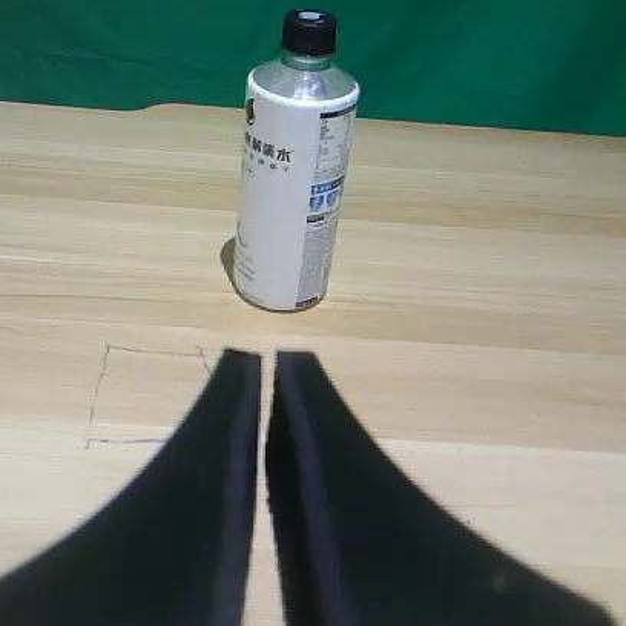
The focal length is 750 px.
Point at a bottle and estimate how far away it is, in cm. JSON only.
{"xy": [303, 102], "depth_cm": 41.2}
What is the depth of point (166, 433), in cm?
40.9
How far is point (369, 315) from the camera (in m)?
0.504
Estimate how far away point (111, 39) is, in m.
0.703
